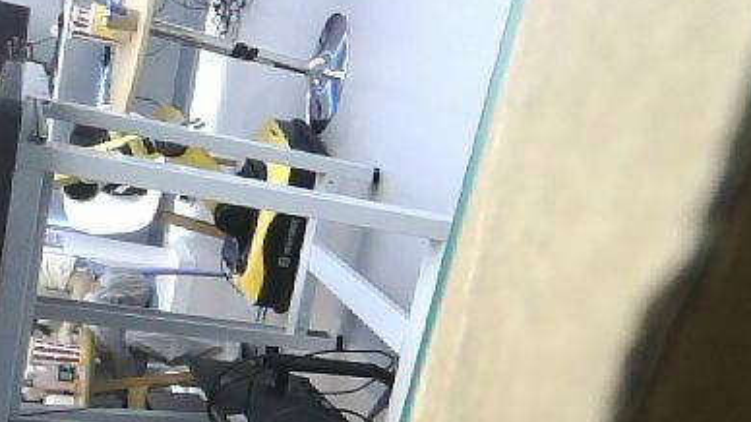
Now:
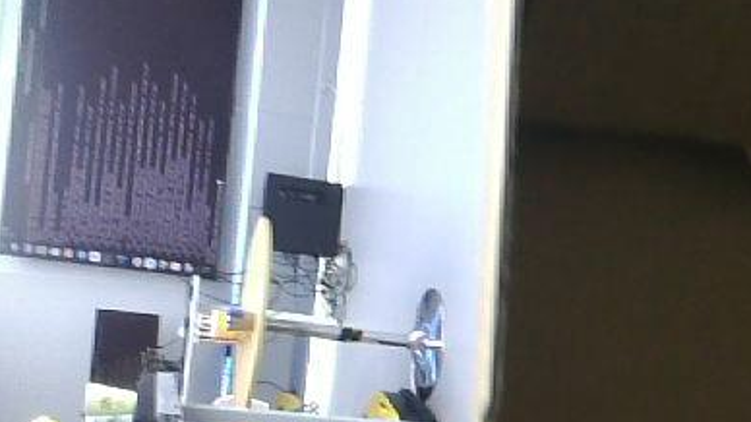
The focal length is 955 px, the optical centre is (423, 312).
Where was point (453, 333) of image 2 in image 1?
[356, 65]
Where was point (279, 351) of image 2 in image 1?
[164, 65]
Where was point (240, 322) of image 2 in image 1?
[122, 19]
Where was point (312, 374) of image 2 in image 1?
[199, 95]
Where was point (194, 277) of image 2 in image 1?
out of view
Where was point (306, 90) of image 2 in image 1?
out of view
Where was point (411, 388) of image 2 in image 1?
[305, 119]
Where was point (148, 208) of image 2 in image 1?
out of view
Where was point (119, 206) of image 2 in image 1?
out of view
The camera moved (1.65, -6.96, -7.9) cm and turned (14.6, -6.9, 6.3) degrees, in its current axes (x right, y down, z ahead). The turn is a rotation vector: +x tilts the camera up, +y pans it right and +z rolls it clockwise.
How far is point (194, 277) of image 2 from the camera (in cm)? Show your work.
In image 1: out of view, so can't triangulate
Depth ≈ 554.1 cm
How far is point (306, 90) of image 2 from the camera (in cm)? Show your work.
In image 1: out of view, so can't triangulate
Depth ≈ 556.6 cm
